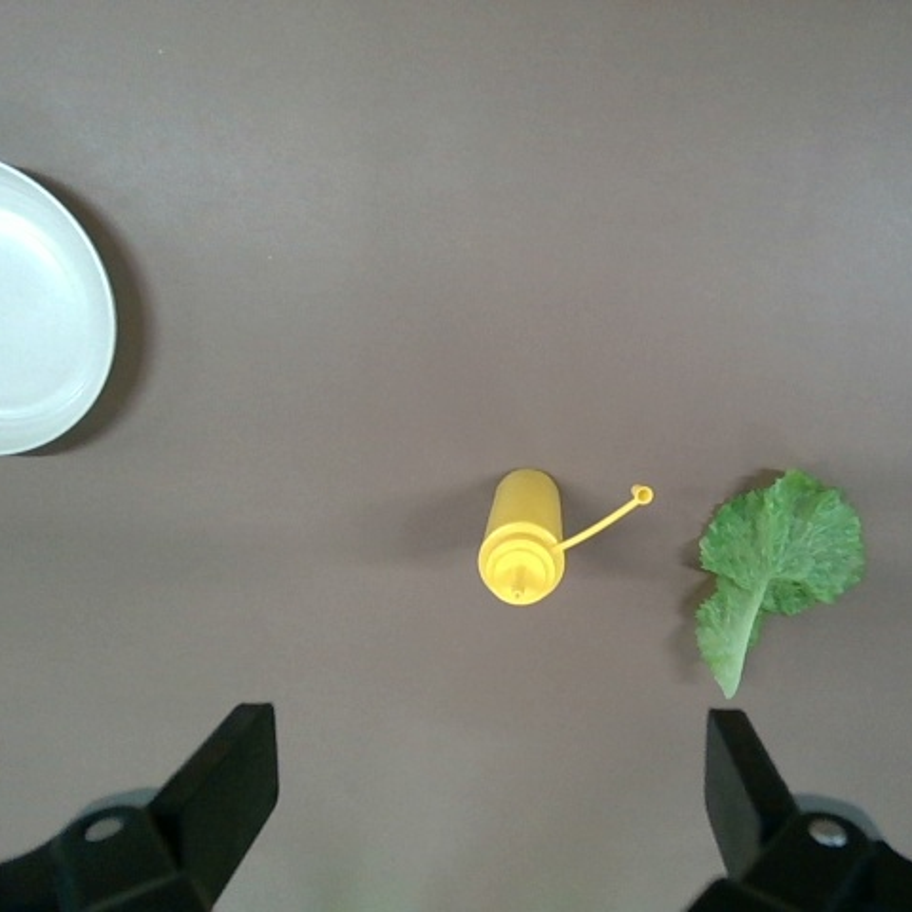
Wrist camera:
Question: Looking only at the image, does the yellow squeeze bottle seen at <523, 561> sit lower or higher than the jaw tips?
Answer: Higher.

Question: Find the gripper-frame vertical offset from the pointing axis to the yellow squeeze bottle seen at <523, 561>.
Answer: 0.8 inches down.

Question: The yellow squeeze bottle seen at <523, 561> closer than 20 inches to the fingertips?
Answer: Yes.

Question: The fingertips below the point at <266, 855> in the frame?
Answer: No.

